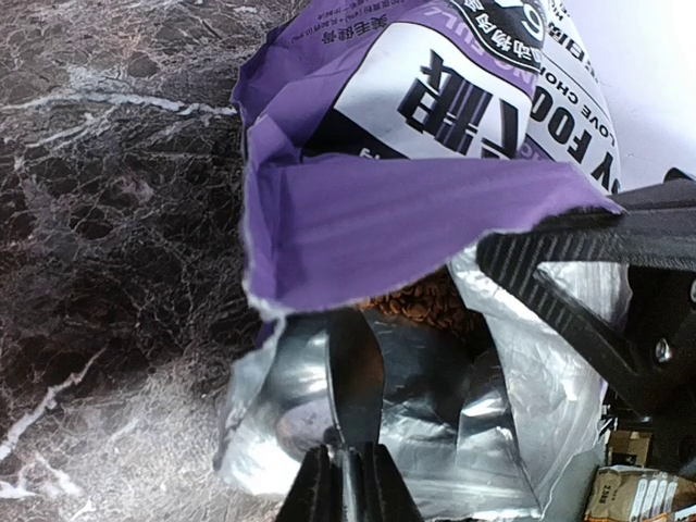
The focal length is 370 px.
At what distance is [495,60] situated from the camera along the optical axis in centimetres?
10.7

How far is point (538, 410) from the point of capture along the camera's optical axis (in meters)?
0.132

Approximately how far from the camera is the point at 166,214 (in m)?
0.160

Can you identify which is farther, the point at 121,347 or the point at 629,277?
the point at 121,347

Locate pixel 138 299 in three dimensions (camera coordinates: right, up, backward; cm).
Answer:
(-8.9, -1.7, -14.9)

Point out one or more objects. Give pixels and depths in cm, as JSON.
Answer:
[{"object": "scoop", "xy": [355, 370], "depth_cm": 10.7}]

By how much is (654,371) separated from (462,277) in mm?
70

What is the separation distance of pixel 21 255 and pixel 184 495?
0.441 feet

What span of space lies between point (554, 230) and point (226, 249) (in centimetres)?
14.3

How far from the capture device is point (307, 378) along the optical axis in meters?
0.097

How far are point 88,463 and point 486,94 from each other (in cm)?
21.6

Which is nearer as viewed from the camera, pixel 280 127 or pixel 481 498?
pixel 280 127

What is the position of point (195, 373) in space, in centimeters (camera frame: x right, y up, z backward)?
(-6.7, -5.2, -16.1)

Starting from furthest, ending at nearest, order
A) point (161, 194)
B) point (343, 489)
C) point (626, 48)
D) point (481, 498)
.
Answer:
point (626, 48) → point (161, 194) → point (481, 498) → point (343, 489)

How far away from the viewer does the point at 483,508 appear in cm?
12.8

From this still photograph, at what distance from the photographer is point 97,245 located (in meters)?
0.139

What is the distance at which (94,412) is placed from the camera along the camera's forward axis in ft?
0.427

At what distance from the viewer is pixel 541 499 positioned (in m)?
0.129
